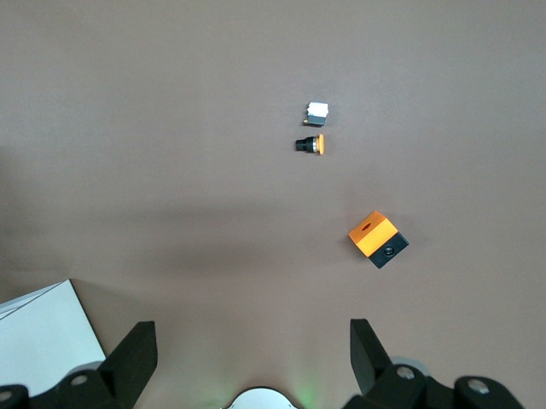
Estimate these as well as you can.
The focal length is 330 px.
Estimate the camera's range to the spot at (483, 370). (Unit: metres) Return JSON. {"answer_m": 0.702}
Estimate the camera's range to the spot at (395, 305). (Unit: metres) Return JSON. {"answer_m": 0.682}
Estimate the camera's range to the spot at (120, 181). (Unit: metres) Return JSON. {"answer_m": 0.653}
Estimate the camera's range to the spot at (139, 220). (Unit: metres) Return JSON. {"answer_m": 0.665}
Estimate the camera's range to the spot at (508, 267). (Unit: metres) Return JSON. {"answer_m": 0.662}
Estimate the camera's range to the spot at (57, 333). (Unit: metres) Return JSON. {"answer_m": 0.606}
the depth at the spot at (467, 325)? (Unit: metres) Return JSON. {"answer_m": 0.686}
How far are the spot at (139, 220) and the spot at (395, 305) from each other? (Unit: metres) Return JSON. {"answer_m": 0.553}
